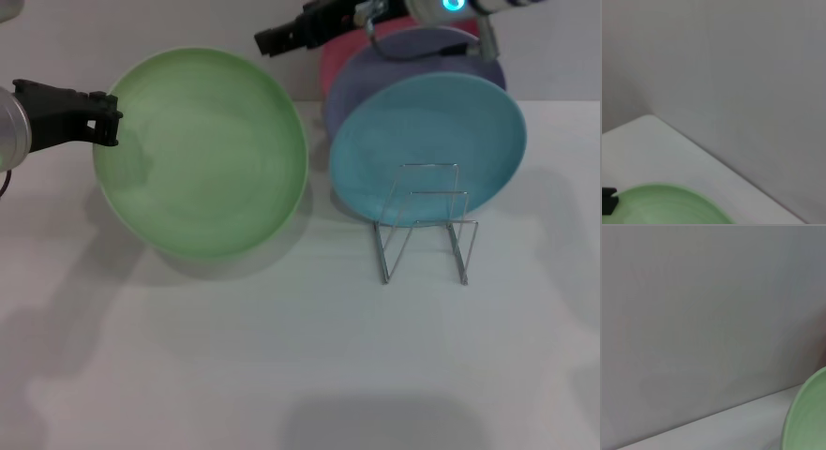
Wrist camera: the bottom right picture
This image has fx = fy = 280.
Query: Distance from camera to pixel (755, 334) minus distance to pixel (780, 239): what is it?
Result: 6.7 cm.
Query: Distance from camera to pixel (719, 402) minus distance to the grey wall @ (702, 310): what is it?
Result: 10.3 cm.
Query: Depth of pixel (756, 379) from the viewer?
Result: 46.8 cm.
Query: How far away from the viewer does pixel (635, 394) sit?
Result: 38.9 cm.
Query: Let me know the depth of pixel (818, 235).
Result: 36.7 cm.
Query: Camera-to-pixel (777, 266) range?
Result: 36.9 cm.
Query: distance pixel (818, 235) and the grey wall @ (702, 310)
Result: 17.4 cm.
Query: If you measured straight from pixel (756, 379) to pixel (635, 394) with a ruler, what would you get?
Result: 19.4 cm.
